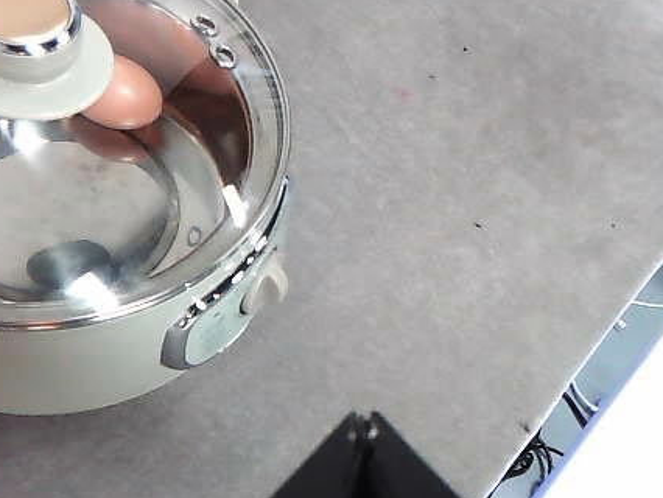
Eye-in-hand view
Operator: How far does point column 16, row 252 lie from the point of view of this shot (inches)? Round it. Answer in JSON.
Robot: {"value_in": 17}
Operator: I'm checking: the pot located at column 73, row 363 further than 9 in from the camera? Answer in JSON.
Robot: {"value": true}
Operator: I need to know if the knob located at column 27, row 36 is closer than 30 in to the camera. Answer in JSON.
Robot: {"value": true}
